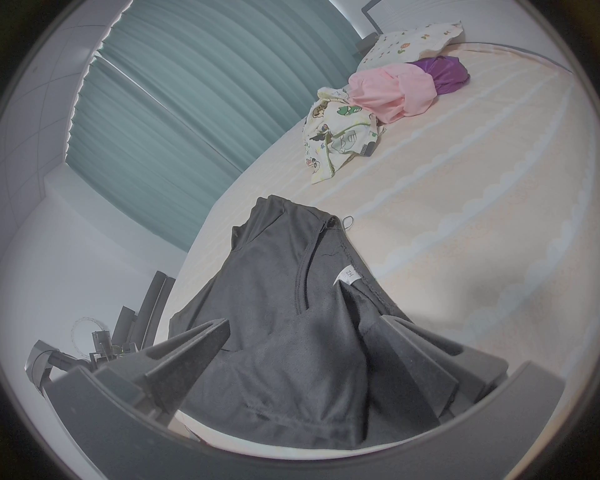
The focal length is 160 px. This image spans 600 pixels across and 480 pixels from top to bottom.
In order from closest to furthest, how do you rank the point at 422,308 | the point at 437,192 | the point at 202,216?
the point at 422,308, the point at 437,192, the point at 202,216

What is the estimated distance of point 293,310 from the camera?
0.163 metres

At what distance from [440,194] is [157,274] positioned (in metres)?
2.627

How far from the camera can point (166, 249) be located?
6.365 ft

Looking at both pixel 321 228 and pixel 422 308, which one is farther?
pixel 321 228

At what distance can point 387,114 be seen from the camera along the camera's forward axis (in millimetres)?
240

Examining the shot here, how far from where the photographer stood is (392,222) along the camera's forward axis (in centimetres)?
14.9

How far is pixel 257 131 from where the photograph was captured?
51.95 inches

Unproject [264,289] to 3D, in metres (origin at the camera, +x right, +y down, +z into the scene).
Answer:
(-0.049, 0.068, 0.216)

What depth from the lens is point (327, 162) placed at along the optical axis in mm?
269

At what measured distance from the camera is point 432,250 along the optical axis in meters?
0.110

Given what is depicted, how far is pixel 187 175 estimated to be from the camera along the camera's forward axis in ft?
4.969

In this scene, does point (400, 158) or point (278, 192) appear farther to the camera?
point (278, 192)

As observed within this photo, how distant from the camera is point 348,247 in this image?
0.165m

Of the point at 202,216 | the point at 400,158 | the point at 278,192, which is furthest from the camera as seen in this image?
the point at 202,216

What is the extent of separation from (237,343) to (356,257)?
0.613 feet

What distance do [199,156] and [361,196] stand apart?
6.000ft

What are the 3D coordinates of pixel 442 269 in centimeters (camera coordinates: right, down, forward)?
(10.8, 2.3, 9.7)

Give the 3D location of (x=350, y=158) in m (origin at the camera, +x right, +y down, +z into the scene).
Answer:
(0.090, -0.143, 0.261)

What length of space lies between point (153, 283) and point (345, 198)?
8.154 feet

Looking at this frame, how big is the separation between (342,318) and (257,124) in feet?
5.488

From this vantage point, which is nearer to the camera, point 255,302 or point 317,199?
point 255,302

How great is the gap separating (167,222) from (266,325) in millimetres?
2441
